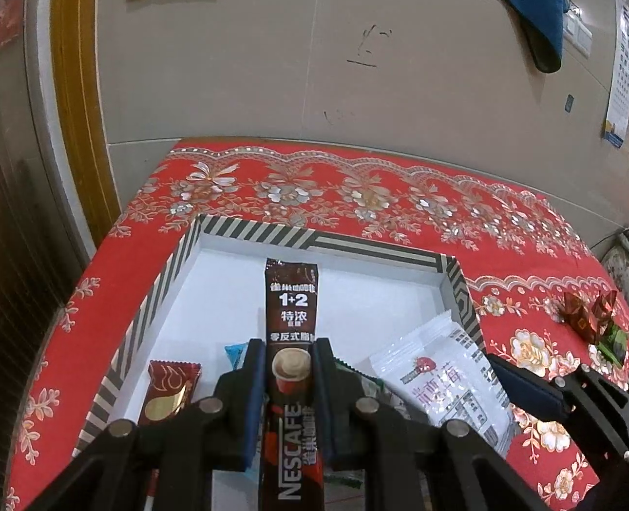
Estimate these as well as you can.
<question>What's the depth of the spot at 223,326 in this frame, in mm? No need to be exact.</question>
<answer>197 millimetres</answer>
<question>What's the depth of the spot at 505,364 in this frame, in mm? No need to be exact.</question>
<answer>118 millimetres</answer>
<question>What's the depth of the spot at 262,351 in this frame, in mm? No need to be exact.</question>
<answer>110 millimetres</answer>
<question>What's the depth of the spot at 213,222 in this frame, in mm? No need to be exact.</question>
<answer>235 millimetres</answer>
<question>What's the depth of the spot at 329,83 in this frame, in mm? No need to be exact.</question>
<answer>447 millimetres</answer>
